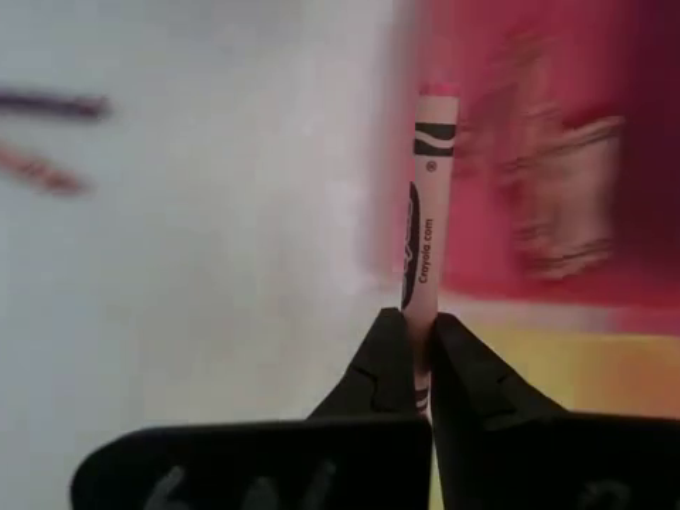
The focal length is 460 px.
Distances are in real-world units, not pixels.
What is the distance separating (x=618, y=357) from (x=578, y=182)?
0.101m

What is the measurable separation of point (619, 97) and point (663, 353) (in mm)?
152

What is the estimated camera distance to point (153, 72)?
23.8 centimetres

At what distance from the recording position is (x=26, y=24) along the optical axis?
0.232 meters

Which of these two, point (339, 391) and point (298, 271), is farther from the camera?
point (298, 271)

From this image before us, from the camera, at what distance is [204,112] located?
239mm

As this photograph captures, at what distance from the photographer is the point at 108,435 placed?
21.9 cm

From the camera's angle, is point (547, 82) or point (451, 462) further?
point (547, 82)

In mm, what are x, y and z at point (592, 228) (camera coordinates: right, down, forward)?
(141, -15, 247)

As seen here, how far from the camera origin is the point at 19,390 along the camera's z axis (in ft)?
0.708

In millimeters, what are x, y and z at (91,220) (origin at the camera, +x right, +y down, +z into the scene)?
(-118, -16, 226)

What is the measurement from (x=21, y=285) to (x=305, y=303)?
130 millimetres

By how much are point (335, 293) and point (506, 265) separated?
9.5 centimetres

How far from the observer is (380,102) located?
25.1 centimetres

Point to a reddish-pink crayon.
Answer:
(422, 213)

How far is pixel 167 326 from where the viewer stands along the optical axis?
0.742 ft

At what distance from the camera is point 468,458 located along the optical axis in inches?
2.68

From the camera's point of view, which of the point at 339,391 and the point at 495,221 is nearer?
the point at 339,391
